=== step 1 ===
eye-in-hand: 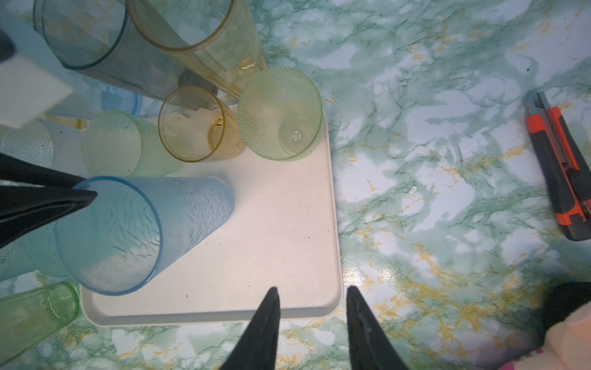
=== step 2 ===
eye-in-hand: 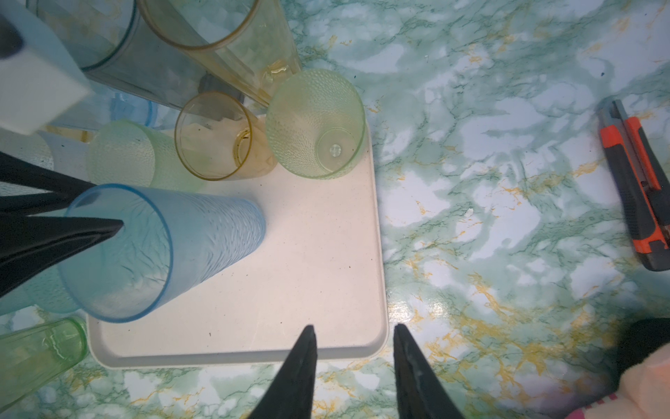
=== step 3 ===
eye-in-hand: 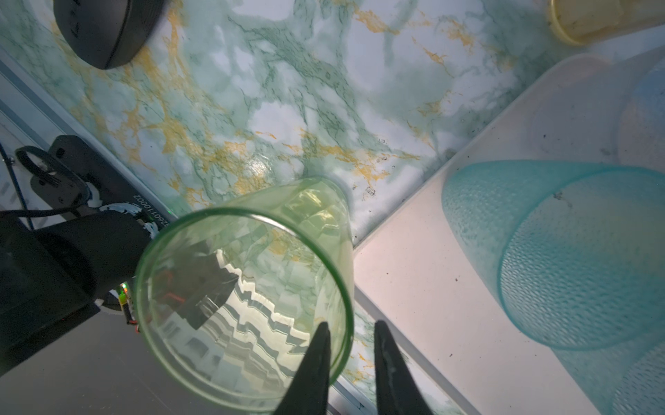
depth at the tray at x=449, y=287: 22.9 centimetres
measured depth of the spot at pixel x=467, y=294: 23.0 centimetres
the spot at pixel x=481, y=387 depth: 25.5 centimetres
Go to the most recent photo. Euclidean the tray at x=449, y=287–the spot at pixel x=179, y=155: 28.4 centimetres
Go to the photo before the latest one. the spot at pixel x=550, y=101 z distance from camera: 25.2 centimetres
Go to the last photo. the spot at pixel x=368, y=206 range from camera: 21.8 centimetres
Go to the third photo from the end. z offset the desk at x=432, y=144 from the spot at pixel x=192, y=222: 7.6 centimetres
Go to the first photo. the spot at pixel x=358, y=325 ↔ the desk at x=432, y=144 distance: 25.0 centimetres
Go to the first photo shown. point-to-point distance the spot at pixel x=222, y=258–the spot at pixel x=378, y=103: 28.9 centimetres
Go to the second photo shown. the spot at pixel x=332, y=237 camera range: 27.4 centimetres
